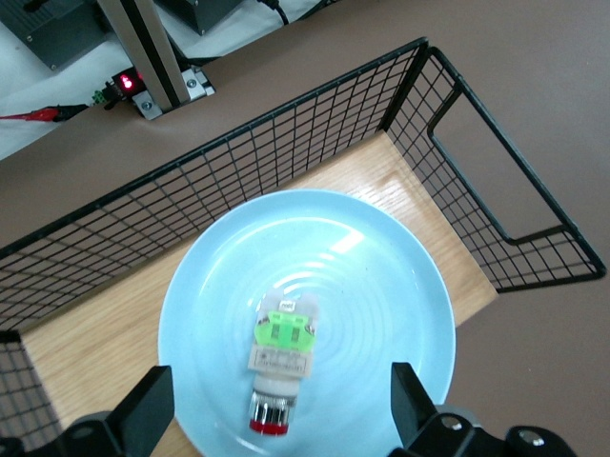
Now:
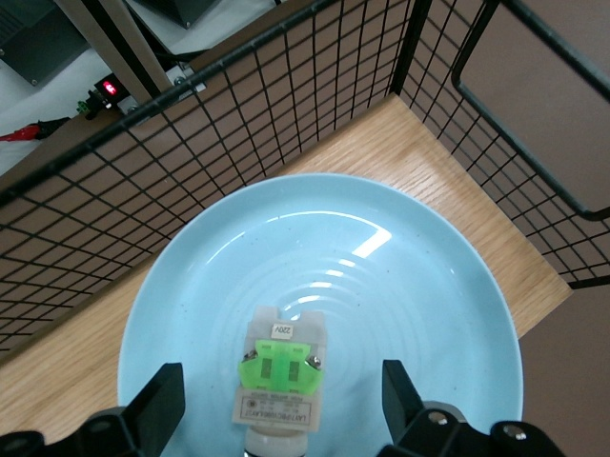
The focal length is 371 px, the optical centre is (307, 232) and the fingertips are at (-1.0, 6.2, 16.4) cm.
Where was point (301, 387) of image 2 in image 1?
[300, 346]
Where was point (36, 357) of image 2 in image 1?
[85, 313]
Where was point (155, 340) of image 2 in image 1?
[185, 309]
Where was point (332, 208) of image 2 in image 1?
[328, 217]
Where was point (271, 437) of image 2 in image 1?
[274, 381]
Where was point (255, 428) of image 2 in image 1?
[263, 374]
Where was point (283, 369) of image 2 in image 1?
[287, 333]
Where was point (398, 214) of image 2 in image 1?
[378, 226]
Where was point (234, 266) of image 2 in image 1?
[249, 254]
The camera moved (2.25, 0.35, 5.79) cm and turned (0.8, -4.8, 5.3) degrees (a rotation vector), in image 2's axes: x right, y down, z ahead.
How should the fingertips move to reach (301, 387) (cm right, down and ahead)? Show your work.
Same point in image 1: (300, 346)
Lens distortion: small
With the camera's turn undone = (300, 346) rotated by (-0.8, 4.8, -5.3) degrees = (342, 351)
Shift in x = 342 - 301 = 41 px
Pixels from centre = 342 - 307 = 35 px
Depth = (focal length · move right - pixels from centre · move ahead) / shift = (371 · 2.25 - 35 · 5.79) / 41 = (834.75 - 202.65) / 41 = 632.1 / 41 = 15.4 cm
Right of the camera = (x - centre x) · depth / focal length = (301 - 307) · 15.4 / 371 = -0.2 cm
Down from the camera = (y - centre y) · depth / focal length = (387 - 232) · 15.4 / 371 = 6.4 cm
From the fingertips = (right, down, depth) - fingertips = (-0.2, 6.4, 15.4) - (-1.0, 6.2, 16.4) = (0.8, 0.2, -1.0) cm
Would closing now pinch that exact spot? yes
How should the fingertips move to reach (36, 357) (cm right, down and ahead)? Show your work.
Same point in image 1: (85, 313)
Lens distortion: small
With the camera's turn undone = (85, 313) rotated by (-0.8, 4.8, -5.3) degrees = (133, 333)
Shift in x = 133 - 36 = 97 px
Pixels from centre = 133 - 307 = -174 px
Depth = (focal length · move right - pixels from centre · move ahead) / shift = (371 · 2.25 - (-174) · 5.79) / 97 = (834.75 - (-1007.46)) / 97 = 1842.21 / 97 = 19.0 cm
Right of the camera ≈ -14.1 cm
Down from the camera ≈ 6.5 cm
From the fingertips = (right, down, depth) - fingertips = (-14.1, 6.5, 19.0) - (-1.0, 6.2, 16.4) = (-13.1, 0.3, 2.6) cm
Would closing now pinch that exact spot? no
